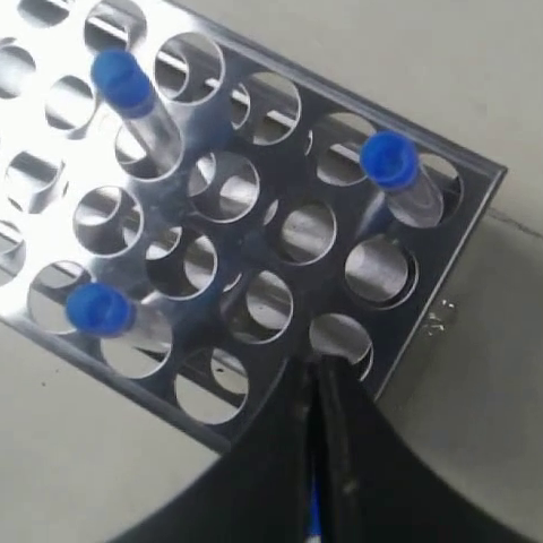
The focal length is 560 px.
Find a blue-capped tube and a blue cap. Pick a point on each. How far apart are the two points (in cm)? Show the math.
Blue-capped tube: at (121, 79), depth ≈ 13.5 cm
Blue cap: at (390, 157), depth ≈ 12.5 cm
Gap in the image plane ≈ 6.7 cm
Depth gap = 13.5 − 12.5 = 1.0 cm
Straight-line distance = √(gap in the image plane² + depth gap²) = √(6.7² + 1.0²) = 6.8 cm
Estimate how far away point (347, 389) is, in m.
0.099
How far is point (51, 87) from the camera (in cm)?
17.2
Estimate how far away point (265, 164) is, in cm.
16.1
